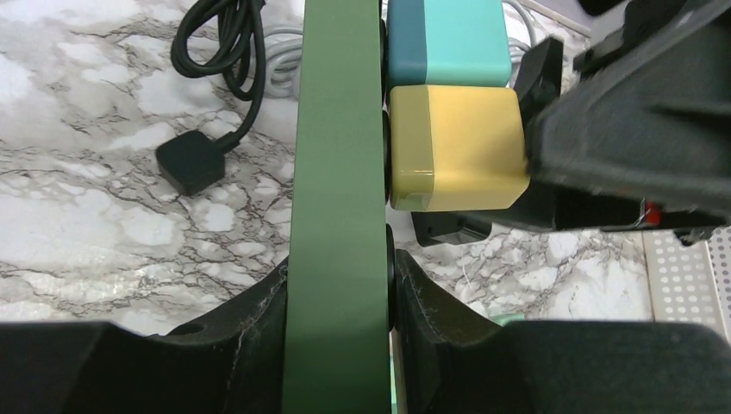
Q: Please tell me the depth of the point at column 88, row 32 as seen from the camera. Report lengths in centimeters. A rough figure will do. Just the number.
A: 25
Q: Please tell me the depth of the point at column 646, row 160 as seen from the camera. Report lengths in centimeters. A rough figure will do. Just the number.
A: 10
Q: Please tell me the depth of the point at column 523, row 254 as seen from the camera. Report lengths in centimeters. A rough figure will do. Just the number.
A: 44
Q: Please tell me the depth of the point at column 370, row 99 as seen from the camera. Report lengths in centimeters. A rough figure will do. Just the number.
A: 12
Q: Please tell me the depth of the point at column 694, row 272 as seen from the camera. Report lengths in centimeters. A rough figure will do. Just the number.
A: 53
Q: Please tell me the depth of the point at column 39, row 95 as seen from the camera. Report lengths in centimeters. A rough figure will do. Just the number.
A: 23
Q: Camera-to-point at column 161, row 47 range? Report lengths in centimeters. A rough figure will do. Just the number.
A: 28
